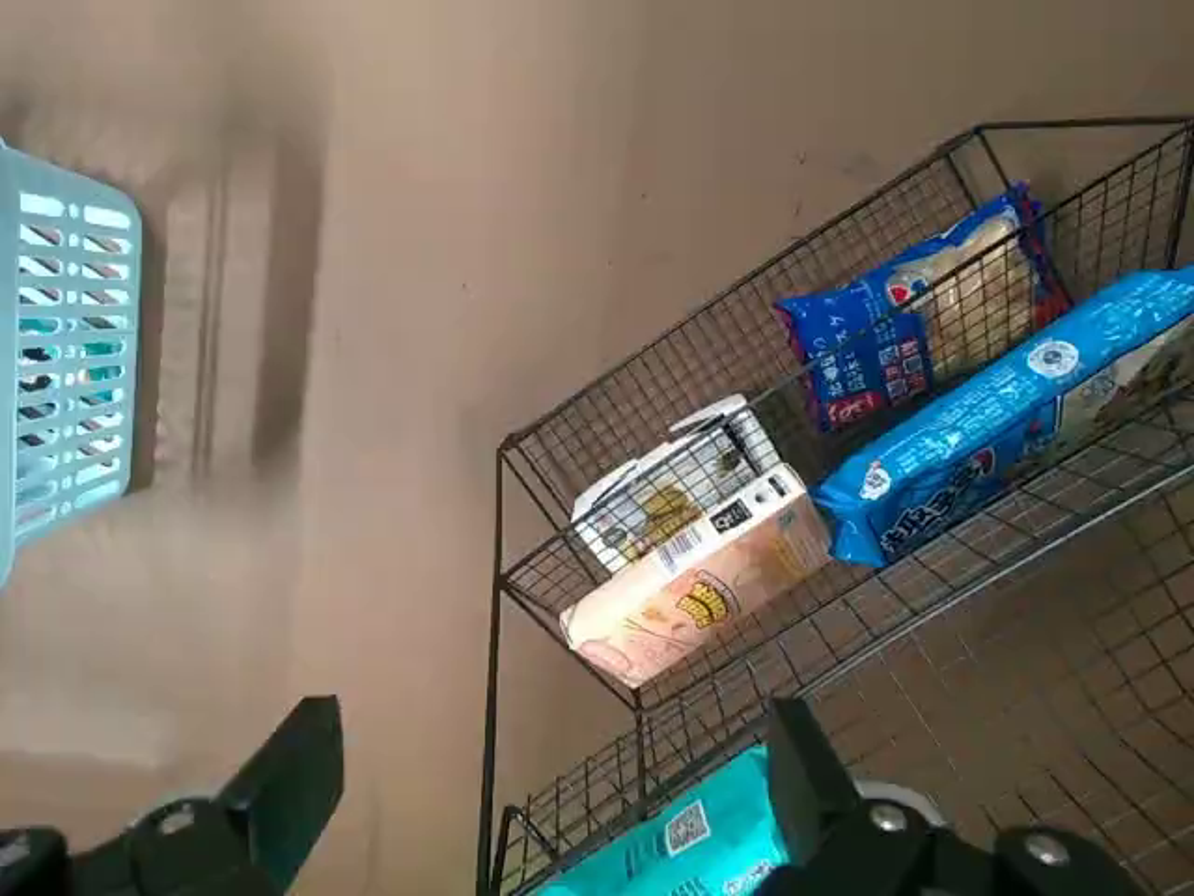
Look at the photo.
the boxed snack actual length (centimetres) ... 15
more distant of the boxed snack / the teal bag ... boxed snack
